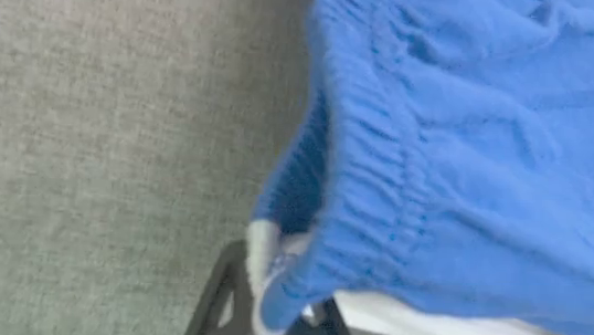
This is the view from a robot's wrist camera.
**Give me the depth of the garment near <536, 116>.
A. 28 cm B. 40 cm C. 14 cm D. 20 cm**
D

**How far away from the viewer does pixel <34, 70> sit?
A. 12 cm B. 27 cm**
A

**Please tell me the depth of pixel <292, 115> as seen from the camera.
A. 34 cm B. 16 cm C. 8 cm D. 72 cm**
B

